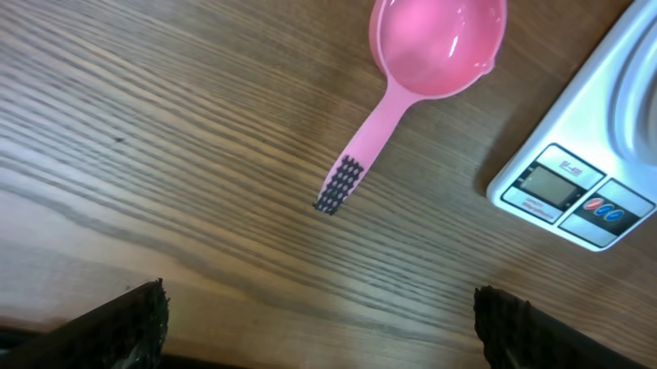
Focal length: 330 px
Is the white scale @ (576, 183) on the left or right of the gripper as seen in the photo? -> Right.
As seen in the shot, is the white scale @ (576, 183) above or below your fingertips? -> Above.
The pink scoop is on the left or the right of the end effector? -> Right.
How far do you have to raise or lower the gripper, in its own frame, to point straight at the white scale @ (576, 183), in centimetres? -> Down 4.0 cm.
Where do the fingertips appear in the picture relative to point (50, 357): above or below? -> Above.
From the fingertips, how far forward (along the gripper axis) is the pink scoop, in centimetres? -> 15.5 cm.
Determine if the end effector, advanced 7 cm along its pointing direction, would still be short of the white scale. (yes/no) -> Yes.
